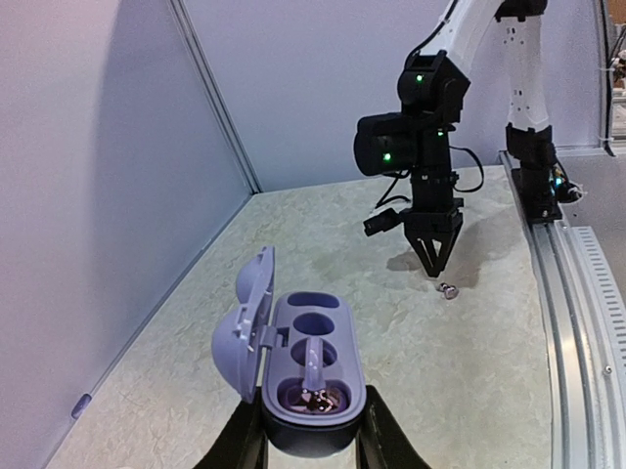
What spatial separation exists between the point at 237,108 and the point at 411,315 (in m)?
0.766

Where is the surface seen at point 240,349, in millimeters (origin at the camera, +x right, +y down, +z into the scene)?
(-16, 27, 71)

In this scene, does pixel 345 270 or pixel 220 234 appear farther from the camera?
pixel 220 234

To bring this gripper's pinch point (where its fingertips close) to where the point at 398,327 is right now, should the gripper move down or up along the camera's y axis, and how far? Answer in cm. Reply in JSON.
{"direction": "down", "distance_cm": 8.2}

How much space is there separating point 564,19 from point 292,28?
0.655 metres

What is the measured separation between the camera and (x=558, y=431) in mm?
233

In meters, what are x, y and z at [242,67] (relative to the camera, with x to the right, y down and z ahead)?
(-0.190, -0.450, 0.836)

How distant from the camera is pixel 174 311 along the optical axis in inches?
24.87

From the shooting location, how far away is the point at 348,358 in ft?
0.295

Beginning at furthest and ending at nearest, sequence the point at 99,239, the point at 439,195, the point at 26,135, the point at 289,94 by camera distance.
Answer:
the point at 289,94
the point at 99,239
the point at 26,135
the point at 439,195

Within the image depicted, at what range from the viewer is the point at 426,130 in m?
0.375

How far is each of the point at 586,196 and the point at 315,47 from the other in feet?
2.288

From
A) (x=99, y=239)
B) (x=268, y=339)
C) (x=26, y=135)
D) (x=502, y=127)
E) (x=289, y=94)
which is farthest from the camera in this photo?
(x=289, y=94)

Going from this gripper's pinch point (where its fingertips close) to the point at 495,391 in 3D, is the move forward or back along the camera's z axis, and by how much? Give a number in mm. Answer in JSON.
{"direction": "forward", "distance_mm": 212}

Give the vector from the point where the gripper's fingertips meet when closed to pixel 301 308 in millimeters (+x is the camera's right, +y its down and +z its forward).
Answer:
(-3, -26, 18)

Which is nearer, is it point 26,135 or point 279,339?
point 279,339

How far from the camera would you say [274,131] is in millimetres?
929

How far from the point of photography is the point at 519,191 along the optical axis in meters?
0.563

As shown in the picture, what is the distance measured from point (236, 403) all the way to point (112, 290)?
37.7 centimetres

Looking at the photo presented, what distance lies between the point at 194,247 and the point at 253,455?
80.2 cm

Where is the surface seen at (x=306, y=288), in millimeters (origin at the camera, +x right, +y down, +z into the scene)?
(-7, 101, 568)

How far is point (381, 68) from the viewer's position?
72.2 centimetres

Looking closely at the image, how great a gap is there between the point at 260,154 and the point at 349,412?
97.5 centimetres

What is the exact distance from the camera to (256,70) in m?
0.830

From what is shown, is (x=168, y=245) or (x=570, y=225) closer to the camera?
(x=570, y=225)

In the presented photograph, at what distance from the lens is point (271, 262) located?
103 mm

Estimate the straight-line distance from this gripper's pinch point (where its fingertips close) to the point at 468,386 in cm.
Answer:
32.1
